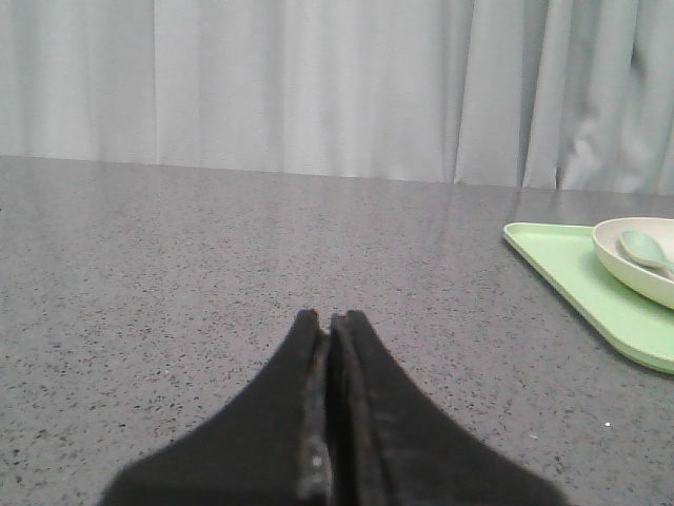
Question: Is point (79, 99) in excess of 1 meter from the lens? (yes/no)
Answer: no

